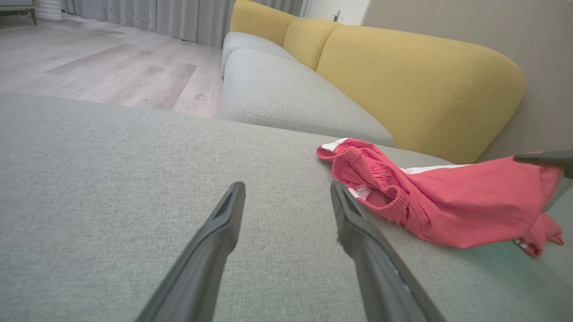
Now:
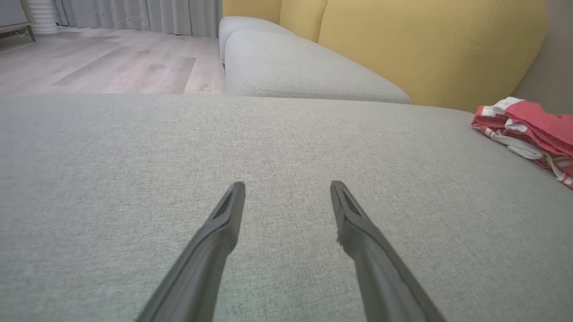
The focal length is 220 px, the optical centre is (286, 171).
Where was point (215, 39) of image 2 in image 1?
[219, 50]
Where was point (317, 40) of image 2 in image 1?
[315, 68]
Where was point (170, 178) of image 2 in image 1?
[137, 210]
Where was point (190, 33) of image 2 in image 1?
[196, 40]
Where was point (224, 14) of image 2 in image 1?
[231, 29]
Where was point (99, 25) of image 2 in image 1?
[105, 18]
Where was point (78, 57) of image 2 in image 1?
[78, 47]
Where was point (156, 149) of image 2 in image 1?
[130, 175]
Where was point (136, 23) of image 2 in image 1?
[143, 22]
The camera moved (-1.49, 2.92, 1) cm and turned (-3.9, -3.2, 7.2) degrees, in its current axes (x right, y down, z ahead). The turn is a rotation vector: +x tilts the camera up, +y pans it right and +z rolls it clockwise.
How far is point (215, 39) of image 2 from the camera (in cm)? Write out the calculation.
In image 1: (219, 50)
Lens distortion: small
Without the rotation = (219, 50) rotated by (3.9, 3.2, -7.2) degrees = (214, 41)
Parallax in y = 41 - 39 = 2 px, too small to triangulate
Depth ≈ 299.5 cm
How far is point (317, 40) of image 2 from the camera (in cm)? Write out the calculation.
In image 1: (315, 68)
Lens distortion: small
Without the rotation = (315, 68) rotated by (3.9, 3.2, -7.2) degrees = (314, 44)
Parallax in y = 44 - 40 = 4 px, too small to triangulate
Depth ≈ 152.8 cm
